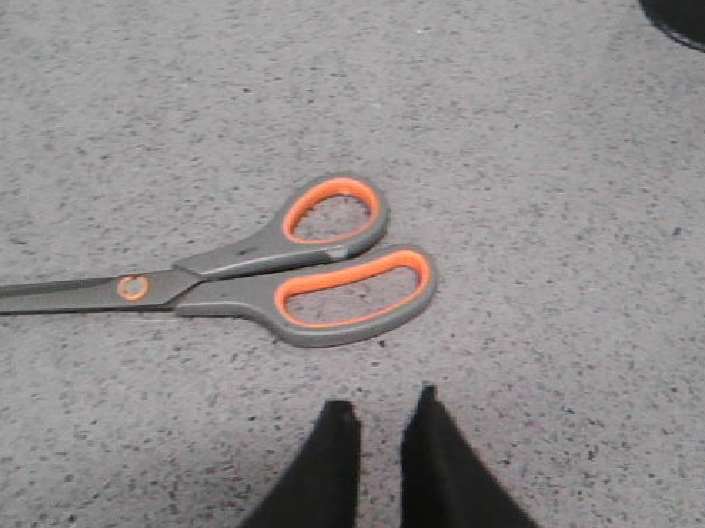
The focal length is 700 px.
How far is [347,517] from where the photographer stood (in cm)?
8.3

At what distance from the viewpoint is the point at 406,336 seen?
286 mm

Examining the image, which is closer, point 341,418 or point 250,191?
point 341,418

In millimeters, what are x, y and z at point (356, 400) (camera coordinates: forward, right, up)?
(272, 1, -52)

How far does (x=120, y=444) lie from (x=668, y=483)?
0.663 feet

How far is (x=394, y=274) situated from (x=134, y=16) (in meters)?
0.19

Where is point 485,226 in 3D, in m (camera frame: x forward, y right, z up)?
(0.315, 0.060, 0.017)

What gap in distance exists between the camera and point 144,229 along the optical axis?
301 millimetres

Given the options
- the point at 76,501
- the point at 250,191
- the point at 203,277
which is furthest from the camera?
the point at 250,191

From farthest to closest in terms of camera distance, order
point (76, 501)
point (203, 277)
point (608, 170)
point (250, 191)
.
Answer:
1. point (608, 170)
2. point (250, 191)
3. point (203, 277)
4. point (76, 501)

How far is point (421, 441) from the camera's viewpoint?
0.320 ft

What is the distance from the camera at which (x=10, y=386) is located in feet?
0.87

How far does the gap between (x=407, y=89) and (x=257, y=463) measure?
195mm

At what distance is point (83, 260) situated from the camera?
0.957ft

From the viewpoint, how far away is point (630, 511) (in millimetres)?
258

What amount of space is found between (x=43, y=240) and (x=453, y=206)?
17.4cm

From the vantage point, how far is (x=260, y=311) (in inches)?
10.85

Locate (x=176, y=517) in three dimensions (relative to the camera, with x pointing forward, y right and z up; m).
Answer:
(0.246, -0.060, -0.086)

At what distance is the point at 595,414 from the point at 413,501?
202 millimetres

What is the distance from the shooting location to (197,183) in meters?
0.31

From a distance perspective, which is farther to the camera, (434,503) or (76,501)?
(76,501)

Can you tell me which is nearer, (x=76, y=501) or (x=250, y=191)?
(x=76, y=501)

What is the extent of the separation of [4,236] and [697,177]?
31.4 cm
